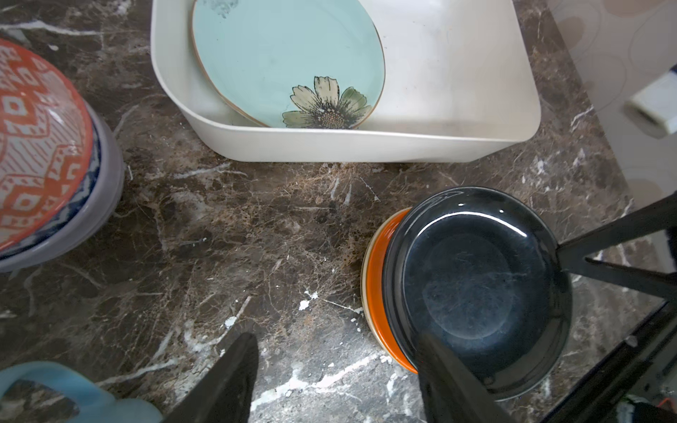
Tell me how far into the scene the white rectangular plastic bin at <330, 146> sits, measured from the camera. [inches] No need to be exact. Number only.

8

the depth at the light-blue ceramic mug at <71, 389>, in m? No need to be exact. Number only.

0.14

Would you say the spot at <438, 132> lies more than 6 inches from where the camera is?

yes

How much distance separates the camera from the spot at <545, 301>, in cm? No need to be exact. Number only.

19

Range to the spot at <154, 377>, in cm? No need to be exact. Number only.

18

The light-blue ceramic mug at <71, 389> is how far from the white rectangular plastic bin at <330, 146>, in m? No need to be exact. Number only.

0.22

